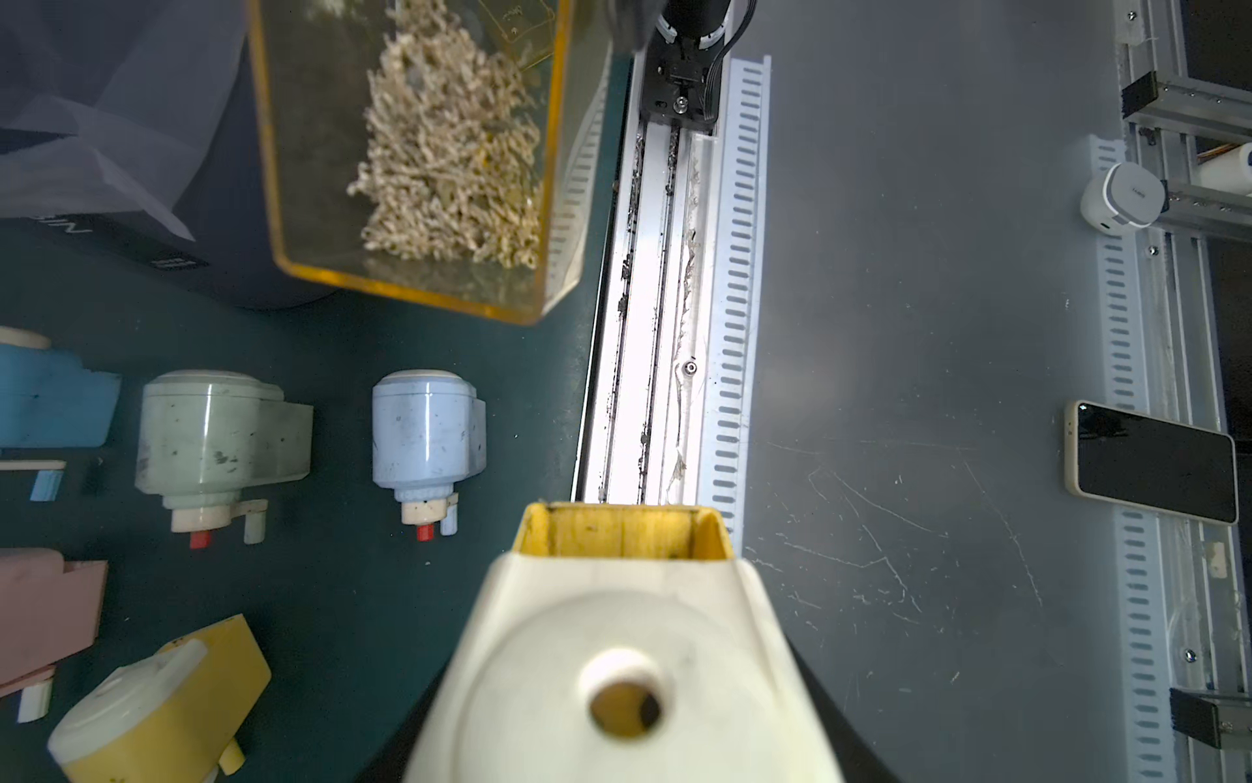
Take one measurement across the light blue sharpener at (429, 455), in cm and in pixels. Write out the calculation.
Actual span ≈ 9.6 cm
Endpoints: (429, 370), (429, 539)
Apparent span = 539 − 370 = 169 px
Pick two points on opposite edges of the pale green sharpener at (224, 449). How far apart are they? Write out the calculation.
Actual span ≈ 8.4 cm
Endpoints: (219, 529), (229, 372)
Apparent span = √((229 − 219)² + (529 − 372)²) = 157 px
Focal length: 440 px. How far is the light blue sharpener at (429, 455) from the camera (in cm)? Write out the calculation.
Depth = focal length × actual span ÷ apparent span = 440 × 9.6 ÷ 169 = 25.0 cm
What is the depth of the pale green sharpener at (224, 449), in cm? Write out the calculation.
Depth = focal length × actual span ÷ apparent span = 440 × 8.4 ÷ 157 = 23.5 cm
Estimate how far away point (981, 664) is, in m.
0.35
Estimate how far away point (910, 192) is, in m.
0.40
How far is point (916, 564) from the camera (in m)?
0.35
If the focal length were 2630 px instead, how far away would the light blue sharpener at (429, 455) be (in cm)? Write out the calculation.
Depth = focal length × actual span ÷ apparent span = 2630 × 9.6 ÷ 169 = 149.4 cm
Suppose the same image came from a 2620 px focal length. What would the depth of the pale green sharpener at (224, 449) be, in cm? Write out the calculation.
Depth = focal length × actual span ÷ apparent span = 2620 × 8.4 ÷ 157 = 140.2 cm
